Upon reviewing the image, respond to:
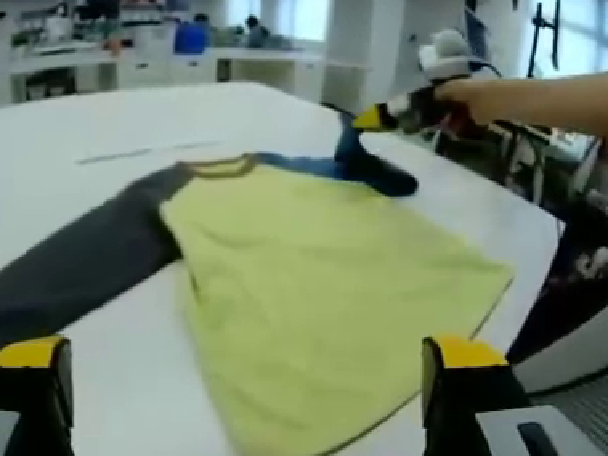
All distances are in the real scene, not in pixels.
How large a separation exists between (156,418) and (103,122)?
2.245ft

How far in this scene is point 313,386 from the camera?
22.2 centimetres

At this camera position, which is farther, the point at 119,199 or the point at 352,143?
the point at 352,143

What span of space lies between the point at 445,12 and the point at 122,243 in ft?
16.694

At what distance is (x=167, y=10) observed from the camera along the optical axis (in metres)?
4.664

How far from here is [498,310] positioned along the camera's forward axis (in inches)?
12.54

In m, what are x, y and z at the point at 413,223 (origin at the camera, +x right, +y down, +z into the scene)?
(0.150, -0.004, 0.451)

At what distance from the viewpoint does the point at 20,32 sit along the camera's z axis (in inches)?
126.27

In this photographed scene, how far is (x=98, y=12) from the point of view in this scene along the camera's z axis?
13.060ft

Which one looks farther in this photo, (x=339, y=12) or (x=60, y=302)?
(x=339, y=12)

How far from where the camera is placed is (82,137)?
552 mm

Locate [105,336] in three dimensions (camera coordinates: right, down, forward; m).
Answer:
(-0.147, 0.087, 0.219)

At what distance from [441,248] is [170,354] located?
333mm

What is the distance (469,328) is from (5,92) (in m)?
2.575

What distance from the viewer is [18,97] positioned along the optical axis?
1.628m

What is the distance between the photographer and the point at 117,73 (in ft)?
6.442

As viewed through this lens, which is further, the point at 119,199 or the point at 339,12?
the point at 339,12

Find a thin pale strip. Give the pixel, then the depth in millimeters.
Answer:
[132,153], 514 millimeters
